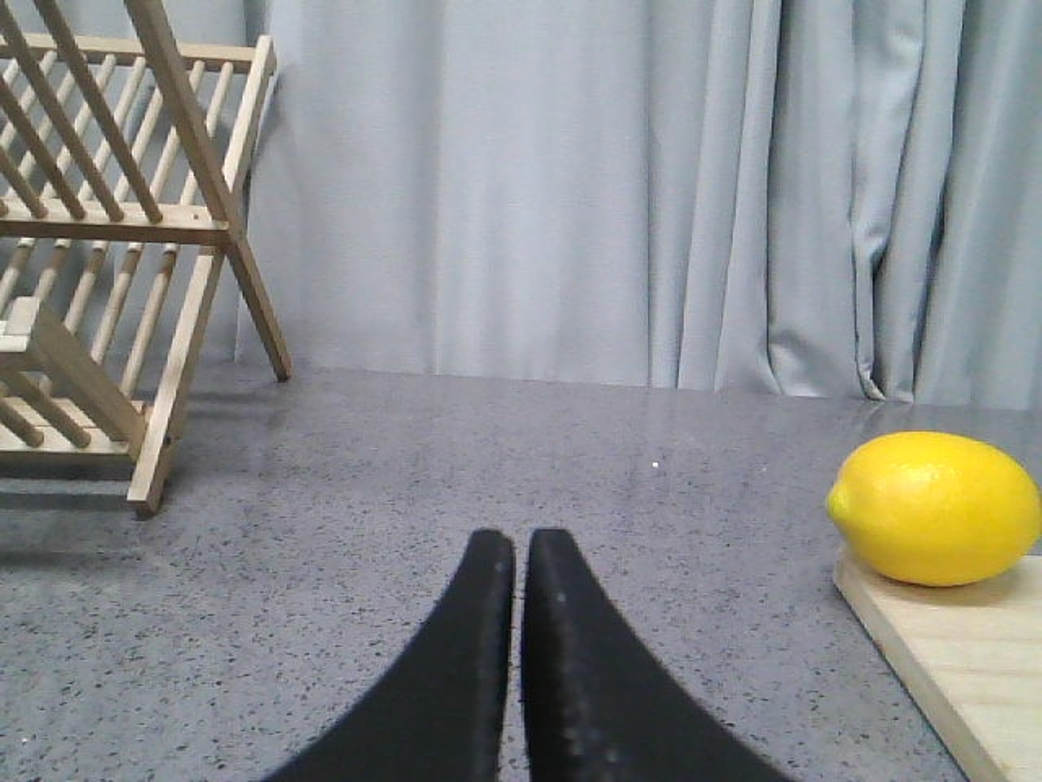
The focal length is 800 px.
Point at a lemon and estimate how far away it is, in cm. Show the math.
Location: (938, 509)
Endpoints: (934, 432), (934, 585)
Size in pixels = 585 - 432 = 153 px
Actual size ≈ 6.3 cm
Distance = focal length * actual size / size in pixels = 800 * 6.3 / 153 = 32.9 cm
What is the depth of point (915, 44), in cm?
63.7
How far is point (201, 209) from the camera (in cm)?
50.7
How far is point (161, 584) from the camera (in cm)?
35.8
